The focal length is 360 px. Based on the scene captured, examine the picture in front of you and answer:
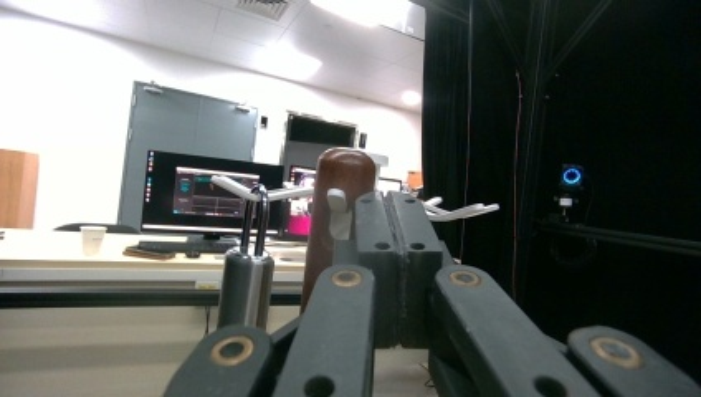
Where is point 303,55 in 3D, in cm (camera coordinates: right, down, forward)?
(-49.7, -151.1, 378.8)

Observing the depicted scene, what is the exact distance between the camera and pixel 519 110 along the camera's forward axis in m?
1.335

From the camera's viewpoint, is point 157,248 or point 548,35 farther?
point 157,248

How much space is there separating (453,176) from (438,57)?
60.3 centimetres

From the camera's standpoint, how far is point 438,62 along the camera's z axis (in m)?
1.798

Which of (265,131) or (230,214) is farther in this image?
(265,131)

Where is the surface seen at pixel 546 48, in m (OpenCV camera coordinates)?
(0.700, -0.532, 1.268)

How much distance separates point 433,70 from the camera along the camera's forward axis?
1814mm

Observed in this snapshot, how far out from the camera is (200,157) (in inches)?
61.30

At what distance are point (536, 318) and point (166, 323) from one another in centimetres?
136.8

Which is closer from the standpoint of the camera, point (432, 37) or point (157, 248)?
point (157, 248)

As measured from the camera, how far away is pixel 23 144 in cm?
322.0

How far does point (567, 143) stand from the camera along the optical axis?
1289mm

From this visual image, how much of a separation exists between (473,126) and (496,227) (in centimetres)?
39.0

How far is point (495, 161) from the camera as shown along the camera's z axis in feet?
4.389

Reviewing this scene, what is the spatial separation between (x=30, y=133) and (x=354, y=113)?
131.47 inches

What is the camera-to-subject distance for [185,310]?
49.95 inches

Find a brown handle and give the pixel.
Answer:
[348, 174]
